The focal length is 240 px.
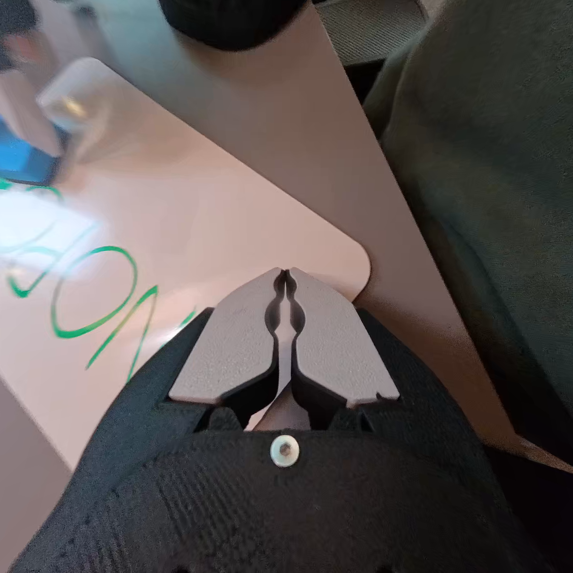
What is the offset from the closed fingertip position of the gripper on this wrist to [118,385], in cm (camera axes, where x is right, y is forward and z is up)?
(-11.4, 2.0, -7.7)

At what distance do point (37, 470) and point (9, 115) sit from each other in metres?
0.23

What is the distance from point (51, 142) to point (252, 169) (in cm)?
14.9

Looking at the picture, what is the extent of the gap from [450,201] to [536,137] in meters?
0.04

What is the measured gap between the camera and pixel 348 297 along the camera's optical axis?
0.15 m

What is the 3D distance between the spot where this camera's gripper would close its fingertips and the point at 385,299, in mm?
66

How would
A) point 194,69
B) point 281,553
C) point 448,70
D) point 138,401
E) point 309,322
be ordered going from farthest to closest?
point 194,69 > point 448,70 > point 309,322 > point 138,401 > point 281,553

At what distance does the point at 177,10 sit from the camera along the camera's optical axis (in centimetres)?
19.7

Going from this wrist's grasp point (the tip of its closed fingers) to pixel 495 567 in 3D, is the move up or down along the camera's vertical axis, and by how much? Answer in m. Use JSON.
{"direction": "down", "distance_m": 0.052}

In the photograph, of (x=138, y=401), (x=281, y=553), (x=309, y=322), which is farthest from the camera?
(x=309, y=322)

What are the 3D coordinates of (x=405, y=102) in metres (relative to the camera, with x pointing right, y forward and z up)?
(0.084, 0.170, 0.130)

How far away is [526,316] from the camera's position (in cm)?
12.3

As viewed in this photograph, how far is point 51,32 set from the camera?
23.1cm

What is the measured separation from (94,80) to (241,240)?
0.21m

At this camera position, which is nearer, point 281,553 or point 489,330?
point 281,553

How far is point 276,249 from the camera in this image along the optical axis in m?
0.17

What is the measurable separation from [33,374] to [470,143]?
321 millimetres

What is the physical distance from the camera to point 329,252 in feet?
0.53

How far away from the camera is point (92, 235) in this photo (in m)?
0.19

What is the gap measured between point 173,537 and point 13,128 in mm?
253

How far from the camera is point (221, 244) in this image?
0.17m

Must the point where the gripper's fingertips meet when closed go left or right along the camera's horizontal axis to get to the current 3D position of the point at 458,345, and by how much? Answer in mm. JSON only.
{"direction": "right", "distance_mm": 103}

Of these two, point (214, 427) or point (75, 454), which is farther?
point (75, 454)

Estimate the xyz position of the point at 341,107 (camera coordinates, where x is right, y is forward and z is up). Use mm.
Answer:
(41, 179, 133)

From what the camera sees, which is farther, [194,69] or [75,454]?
[194,69]

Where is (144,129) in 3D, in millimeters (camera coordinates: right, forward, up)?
(-117, 198, 130)

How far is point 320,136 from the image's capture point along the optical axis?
17.7 centimetres
